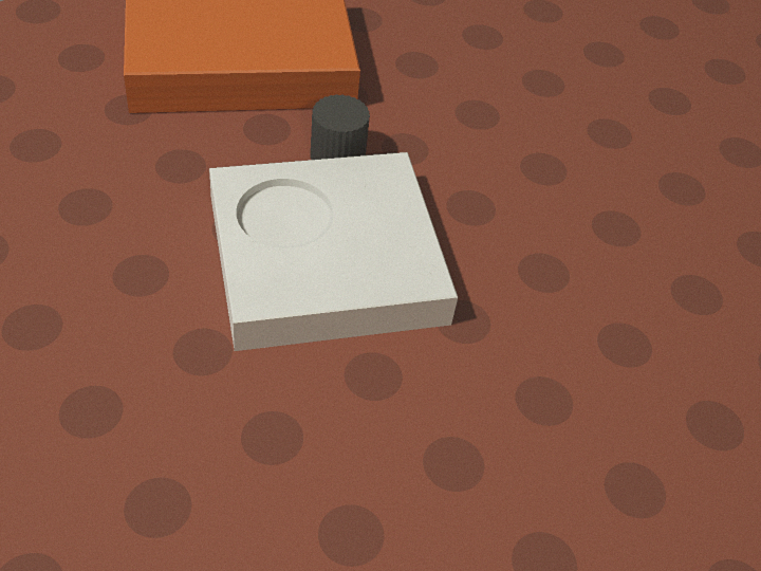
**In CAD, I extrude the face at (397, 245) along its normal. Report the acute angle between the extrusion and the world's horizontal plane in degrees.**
roughly 90°

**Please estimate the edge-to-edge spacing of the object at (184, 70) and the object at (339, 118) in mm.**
roughly 19 mm

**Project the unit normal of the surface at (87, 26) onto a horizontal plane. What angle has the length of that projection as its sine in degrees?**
roughly 0°

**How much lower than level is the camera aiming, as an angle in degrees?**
roughly 49°

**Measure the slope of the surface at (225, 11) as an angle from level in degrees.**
roughly 0°

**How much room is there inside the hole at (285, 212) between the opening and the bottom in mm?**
roughly 4 mm

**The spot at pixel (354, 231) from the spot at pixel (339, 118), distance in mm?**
roughly 54 mm

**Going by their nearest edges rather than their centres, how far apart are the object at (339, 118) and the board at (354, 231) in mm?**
roughly 6 mm

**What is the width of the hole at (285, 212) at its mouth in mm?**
roughly 36 mm

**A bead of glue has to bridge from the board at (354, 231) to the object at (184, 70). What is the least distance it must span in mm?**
roughly 47 mm

